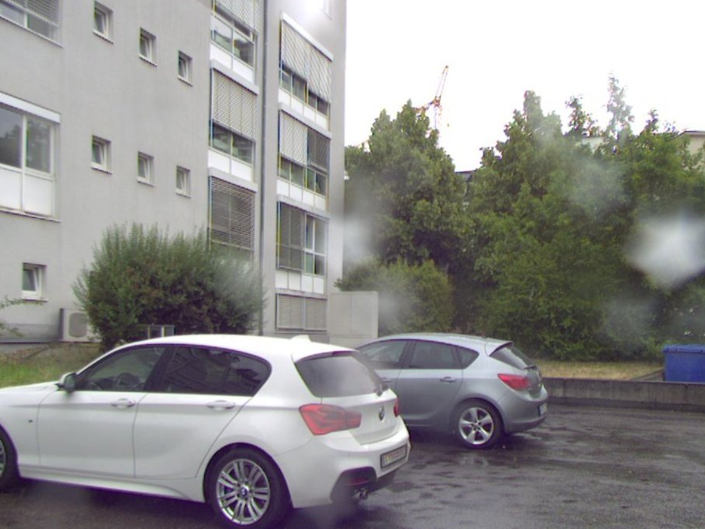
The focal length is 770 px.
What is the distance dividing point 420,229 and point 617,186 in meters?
18.3

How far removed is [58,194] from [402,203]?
81.7ft

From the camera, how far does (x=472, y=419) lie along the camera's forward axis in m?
10.3

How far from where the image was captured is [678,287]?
2318cm

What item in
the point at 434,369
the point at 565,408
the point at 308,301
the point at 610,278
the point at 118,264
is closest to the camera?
the point at 434,369

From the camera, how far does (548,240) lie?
2435cm

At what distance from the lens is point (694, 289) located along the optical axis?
22.8m

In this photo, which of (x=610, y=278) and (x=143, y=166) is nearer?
(x=143, y=166)

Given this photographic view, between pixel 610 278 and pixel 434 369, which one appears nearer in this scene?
pixel 434 369

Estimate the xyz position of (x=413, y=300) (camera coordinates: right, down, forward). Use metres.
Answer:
(2.01, 1.12, 25.36)

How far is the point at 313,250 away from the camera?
2979cm

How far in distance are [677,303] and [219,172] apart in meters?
14.2

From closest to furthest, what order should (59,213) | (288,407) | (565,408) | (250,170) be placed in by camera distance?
(288,407) → (565,408) → (59,213) → (250,170)

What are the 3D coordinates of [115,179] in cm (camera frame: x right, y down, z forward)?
(-577, -197, 1900)

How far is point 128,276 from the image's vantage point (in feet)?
43.6

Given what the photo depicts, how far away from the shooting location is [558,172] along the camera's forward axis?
26.4 meters

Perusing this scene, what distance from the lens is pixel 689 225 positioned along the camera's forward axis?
75.9ft

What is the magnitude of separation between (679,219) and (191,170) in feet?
45.1

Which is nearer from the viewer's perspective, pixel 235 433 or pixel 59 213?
pixel 235 433

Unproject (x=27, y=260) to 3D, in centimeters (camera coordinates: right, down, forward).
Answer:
(-683, -6, 1632)

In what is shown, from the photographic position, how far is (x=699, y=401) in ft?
45.7

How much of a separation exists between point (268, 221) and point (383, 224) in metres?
13.8

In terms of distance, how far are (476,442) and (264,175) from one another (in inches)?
687
